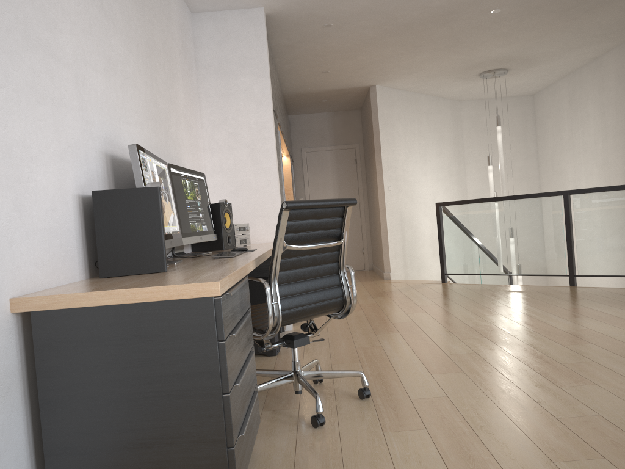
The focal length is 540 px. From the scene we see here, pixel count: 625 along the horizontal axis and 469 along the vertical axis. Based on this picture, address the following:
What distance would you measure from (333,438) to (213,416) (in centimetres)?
85

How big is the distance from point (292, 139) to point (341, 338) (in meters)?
5.57

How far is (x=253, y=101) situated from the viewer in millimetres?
4507

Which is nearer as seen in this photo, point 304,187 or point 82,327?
point 82,327

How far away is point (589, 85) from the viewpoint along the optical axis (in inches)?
286

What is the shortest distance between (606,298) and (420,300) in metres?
1.68

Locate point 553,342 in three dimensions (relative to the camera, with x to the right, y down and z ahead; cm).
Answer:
(154, 69, 346)

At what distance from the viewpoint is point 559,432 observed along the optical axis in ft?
6.89

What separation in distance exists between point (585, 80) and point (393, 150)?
8.92 feet

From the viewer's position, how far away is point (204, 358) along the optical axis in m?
1.53

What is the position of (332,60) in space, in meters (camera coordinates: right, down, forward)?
(0.23, -1.98, 6.13)

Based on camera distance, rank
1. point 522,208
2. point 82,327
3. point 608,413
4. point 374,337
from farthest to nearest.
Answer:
point 522,208, point 374,337, point 608,413, point 82,327

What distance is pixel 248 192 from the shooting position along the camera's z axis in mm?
4525

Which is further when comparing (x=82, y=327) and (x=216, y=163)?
(x=216, y=163)

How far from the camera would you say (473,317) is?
4.46 m

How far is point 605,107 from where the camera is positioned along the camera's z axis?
6913 millimetres

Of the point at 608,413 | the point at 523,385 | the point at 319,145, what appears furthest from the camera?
the point at 319,145

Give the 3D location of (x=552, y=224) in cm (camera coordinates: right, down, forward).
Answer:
(254, -11, 575)

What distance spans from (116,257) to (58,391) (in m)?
0.60

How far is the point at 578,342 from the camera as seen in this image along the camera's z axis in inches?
134

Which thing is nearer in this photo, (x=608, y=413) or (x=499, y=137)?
(x=608, y=413)

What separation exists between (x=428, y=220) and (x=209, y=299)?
7.02 meters

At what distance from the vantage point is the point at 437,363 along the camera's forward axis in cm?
319
